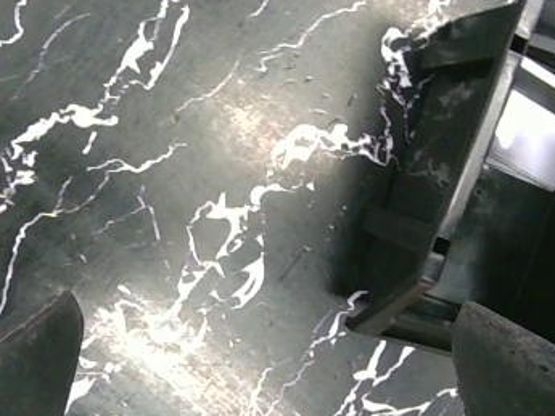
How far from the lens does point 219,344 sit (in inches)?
13.01

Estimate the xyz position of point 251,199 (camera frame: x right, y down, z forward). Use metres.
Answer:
(-0.013, -0.004, 0.325)

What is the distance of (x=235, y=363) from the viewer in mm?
334

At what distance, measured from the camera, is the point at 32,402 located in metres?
0.118

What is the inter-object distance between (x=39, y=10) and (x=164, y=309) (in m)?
0.155

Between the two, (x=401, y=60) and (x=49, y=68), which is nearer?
(x=49, y=68)

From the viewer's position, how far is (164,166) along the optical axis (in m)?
0.312

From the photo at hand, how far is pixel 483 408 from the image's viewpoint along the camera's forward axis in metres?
0.126

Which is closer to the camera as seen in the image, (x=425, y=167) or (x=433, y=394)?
(x=425, y=167)

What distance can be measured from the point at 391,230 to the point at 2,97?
192mm

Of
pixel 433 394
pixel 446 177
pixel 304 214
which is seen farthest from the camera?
pixel 433 394

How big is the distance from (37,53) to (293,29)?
0.404 feet

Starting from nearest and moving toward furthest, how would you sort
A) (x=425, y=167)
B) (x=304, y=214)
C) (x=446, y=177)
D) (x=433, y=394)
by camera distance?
(x=446, y=177)
(x=425, y=167)
(x=304, y=214)
(x=433, y=394)

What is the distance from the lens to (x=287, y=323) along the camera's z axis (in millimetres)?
338

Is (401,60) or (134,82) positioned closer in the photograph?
(134,82)

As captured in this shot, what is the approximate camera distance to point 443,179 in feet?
0.935

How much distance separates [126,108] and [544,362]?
245mm

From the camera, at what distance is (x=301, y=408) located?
34.7 centimetres

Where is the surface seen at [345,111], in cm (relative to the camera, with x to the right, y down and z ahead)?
(3.5, -5.0, 33.1)

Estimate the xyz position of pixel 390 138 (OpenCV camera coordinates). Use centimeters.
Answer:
(6.0, -3.7, 33.9)

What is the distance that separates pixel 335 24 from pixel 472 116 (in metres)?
0.089

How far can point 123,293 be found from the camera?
0.315 metres

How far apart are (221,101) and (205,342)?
0.124m
